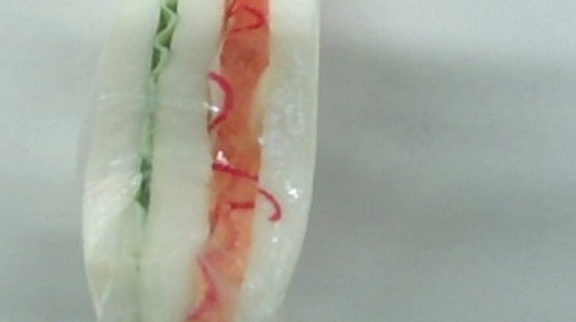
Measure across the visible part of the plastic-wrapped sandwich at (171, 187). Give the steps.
Actual size ≈ 4.4 cm
Opposite edges: (85, 181), (309, 197)
Apparent size = √((309 − 85)² + (197 − 181)²) = 225 px
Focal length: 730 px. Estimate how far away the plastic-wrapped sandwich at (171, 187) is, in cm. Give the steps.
Distance = focal length × actual size / apparent size = 730 × 4.4 / 225 = 14.3 cm
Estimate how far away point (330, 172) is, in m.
0.28
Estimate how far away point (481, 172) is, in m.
0.28
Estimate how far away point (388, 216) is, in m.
0.28
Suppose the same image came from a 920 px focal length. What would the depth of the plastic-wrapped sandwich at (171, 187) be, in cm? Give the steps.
Distance = focal length × actual size / apparent size = 920 × 4.4 / 225 = 18.0 cm
